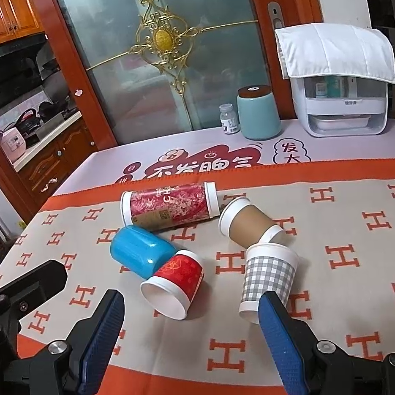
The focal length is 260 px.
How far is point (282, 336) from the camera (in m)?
0.092
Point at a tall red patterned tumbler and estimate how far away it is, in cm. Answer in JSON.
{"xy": [169, 206], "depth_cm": 45.0}
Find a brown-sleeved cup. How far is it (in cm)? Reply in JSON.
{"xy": [250, 224], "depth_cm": 36.8}
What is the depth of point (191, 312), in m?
0.358
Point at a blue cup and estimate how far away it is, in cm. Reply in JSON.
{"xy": [139, 252], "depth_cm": 39.6}
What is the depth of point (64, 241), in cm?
57.4
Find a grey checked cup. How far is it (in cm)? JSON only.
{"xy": [267, 281], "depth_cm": 29.0}
